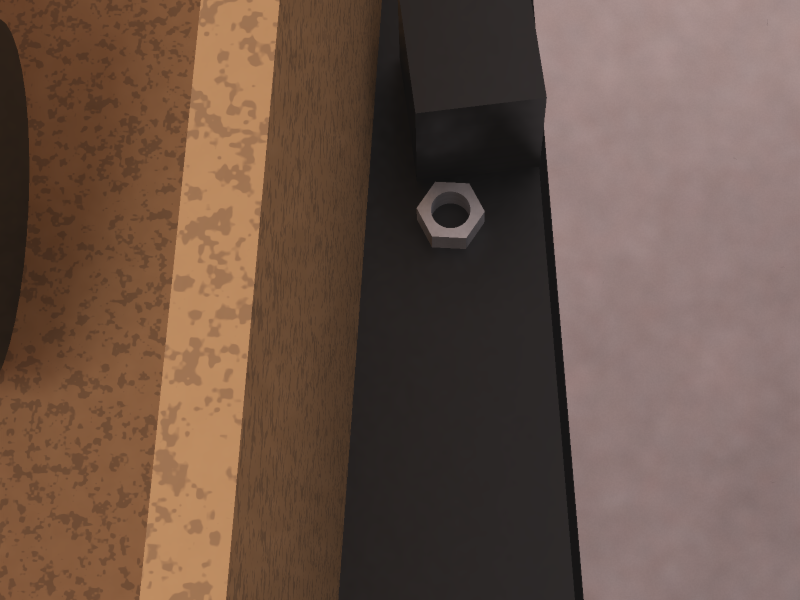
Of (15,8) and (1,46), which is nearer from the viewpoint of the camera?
(1,46)

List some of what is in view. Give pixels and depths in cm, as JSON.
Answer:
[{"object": "nut", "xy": [452, 196], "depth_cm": 50.4}]

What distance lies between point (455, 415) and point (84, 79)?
114 millimetres

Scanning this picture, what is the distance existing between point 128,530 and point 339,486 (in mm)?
50

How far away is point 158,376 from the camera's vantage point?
492mm

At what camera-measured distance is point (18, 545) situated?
1.574ft

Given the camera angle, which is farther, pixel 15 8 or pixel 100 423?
pixel 15 8

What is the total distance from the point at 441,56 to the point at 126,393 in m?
0.098

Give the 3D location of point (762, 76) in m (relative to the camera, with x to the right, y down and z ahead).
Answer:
(0.191, -0.118, 1.215)

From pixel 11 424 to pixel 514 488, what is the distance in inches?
4.23

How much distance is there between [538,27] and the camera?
1.227 metres

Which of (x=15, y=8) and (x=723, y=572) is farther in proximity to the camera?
(x=723, y=572)

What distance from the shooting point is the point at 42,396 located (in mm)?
491

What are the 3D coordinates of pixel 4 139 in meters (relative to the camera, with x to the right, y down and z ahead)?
(-0.081, -0.033, 0.474)

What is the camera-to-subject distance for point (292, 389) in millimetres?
330

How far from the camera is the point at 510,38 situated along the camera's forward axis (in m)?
0.481

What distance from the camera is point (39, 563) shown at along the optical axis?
47.8 centimetres

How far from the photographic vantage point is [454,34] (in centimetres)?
48.2
